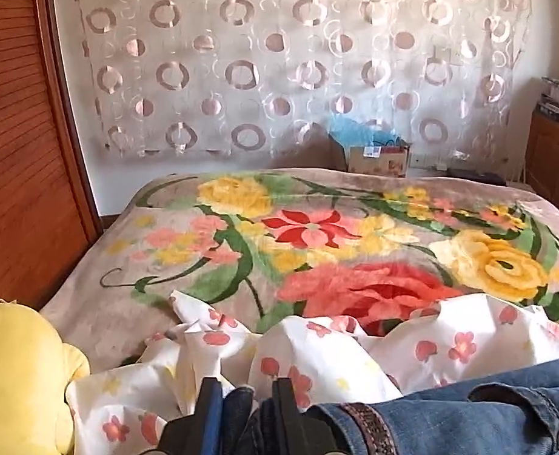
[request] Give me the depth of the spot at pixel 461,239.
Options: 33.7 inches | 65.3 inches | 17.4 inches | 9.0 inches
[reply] 33.7 inches
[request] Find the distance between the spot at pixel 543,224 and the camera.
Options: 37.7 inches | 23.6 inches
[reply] 37.7 inches
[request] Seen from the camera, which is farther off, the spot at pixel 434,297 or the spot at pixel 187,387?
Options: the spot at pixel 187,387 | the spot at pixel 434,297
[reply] the spot at pixel 434,297
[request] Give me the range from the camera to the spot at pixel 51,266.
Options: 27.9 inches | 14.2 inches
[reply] 27.9 inches
